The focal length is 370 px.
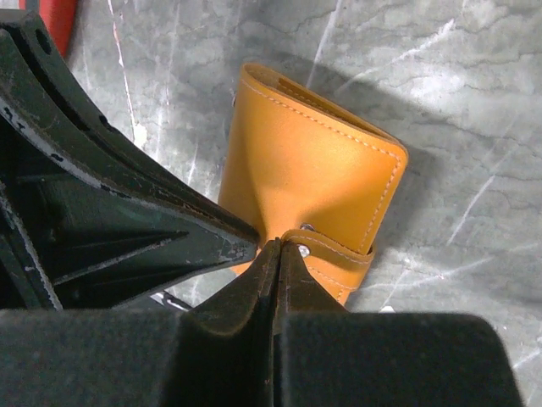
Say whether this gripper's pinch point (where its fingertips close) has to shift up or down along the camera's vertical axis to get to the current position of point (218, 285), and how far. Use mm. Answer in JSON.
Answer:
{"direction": "down", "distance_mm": 36}

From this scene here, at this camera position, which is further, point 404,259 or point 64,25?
point 64,25

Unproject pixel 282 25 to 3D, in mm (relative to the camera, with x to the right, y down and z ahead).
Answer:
(5, -69, 142)

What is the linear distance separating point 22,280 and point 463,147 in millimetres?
151

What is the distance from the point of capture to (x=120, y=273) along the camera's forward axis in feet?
0.503

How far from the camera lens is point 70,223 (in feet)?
0.440

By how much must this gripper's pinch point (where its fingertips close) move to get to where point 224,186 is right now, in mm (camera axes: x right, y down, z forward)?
(-26, -26, 27)

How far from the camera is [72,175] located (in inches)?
4.62

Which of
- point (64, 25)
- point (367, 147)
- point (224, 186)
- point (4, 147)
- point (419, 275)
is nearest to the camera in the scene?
point (4, 147)

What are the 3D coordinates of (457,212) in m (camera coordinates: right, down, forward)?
(0.067, 0.003, 0.128)

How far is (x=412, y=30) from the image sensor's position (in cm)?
11.4

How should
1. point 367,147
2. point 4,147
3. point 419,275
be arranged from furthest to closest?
point 419,275 > point 367,147 > point 4,147

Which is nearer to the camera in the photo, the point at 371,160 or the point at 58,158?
the point at 58,158

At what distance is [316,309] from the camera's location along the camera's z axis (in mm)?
79

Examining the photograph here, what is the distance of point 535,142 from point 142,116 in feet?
0.647

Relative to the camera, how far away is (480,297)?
13.5 centimetres

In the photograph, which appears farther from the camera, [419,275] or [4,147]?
[419,275]

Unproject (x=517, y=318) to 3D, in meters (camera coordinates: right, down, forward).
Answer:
(0.091, 0.042, 0.129)

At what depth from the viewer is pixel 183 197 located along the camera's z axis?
0.485 feet

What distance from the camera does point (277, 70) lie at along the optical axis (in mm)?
152

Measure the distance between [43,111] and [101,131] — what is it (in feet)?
0.088

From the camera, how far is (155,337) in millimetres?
33

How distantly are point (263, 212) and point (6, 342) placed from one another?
13.3 centimetres

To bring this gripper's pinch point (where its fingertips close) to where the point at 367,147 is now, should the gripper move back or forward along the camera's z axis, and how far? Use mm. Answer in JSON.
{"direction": "back", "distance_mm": 22}

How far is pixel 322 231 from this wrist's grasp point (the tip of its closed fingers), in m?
0.018

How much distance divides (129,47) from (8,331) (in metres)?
0.203

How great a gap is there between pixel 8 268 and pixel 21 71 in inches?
2.37
